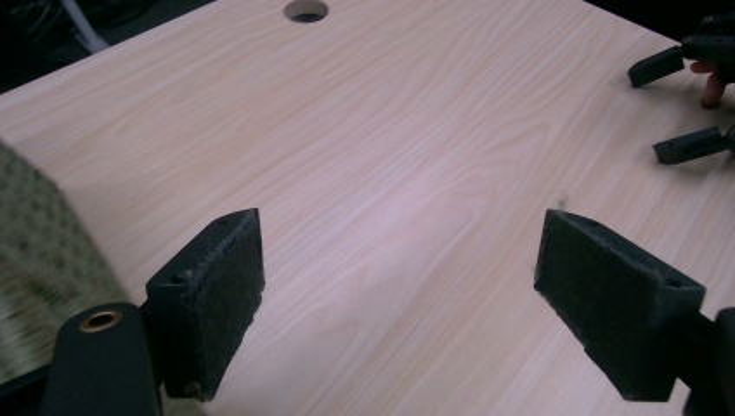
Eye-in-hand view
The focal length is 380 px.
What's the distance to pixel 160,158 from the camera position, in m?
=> 0.295 m.
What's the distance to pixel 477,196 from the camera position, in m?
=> 0.287 m.
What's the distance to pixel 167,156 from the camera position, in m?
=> 0.297 m.
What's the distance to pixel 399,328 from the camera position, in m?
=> 0.233 m.
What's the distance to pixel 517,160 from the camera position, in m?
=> 0.308 m.
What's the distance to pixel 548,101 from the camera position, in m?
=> 0.347 m.
